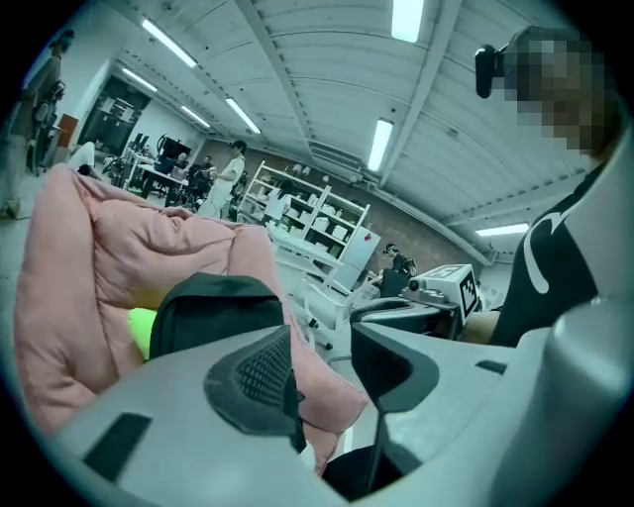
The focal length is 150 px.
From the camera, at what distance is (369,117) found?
1.822m

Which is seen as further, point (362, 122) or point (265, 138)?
point (265, 138)

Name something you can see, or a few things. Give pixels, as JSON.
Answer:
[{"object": "backpack", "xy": [213, 307]}]

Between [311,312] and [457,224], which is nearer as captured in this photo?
[311,312]

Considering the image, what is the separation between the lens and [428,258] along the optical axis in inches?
134.85

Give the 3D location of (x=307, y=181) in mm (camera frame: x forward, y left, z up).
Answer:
(3595, 297, 1804)

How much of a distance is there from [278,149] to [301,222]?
2.502 metres

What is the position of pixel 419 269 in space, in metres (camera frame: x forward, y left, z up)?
(3.456, -2.619, -0.466)

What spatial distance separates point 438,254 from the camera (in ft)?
11.095

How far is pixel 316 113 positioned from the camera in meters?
2.243

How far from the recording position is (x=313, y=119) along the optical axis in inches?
96.78

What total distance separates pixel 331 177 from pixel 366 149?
121.6 centimetres

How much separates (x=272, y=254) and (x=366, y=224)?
132.64 inches

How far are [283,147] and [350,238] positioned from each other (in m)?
3.272

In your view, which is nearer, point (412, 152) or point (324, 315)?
point (324, 315)

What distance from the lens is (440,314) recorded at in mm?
154

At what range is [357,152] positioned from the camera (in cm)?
289.7

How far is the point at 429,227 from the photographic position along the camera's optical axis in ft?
11.219
